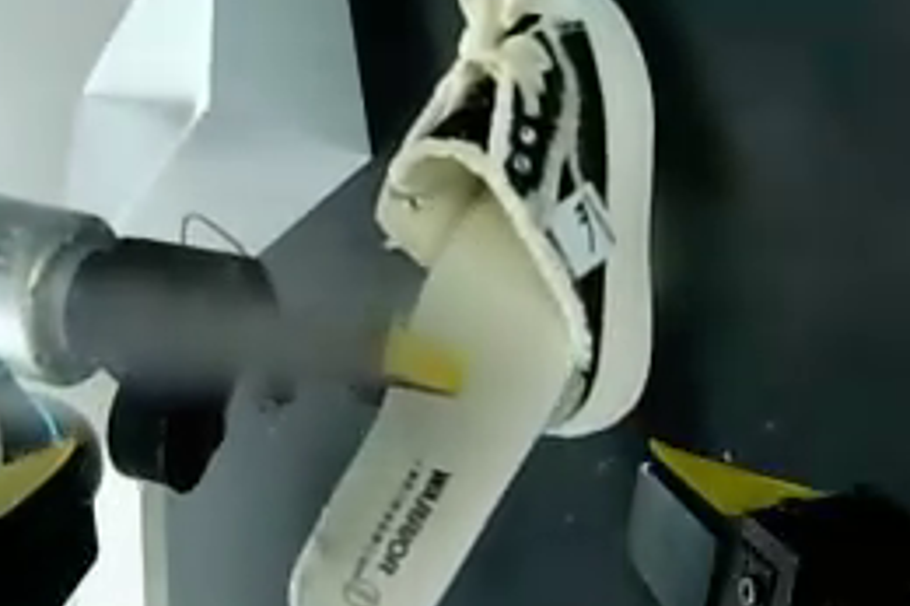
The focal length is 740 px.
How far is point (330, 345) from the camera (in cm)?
33.0
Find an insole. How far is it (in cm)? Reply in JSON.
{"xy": [428, 474], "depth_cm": 30.8}
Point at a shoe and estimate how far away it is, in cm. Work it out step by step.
Pixel: (540, 120)
Edge pixels: (379, 199), (649, 204)
Apparent size = √((649 − 379)² + (204 − 199)²) = 270 px
Actual size ≈ 13.7 cm
Depth = focal length × actual size / apparent size = 740 × 13.7 / 270 = 37.5 cm
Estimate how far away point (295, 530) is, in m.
0.543
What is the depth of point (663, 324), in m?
0.339
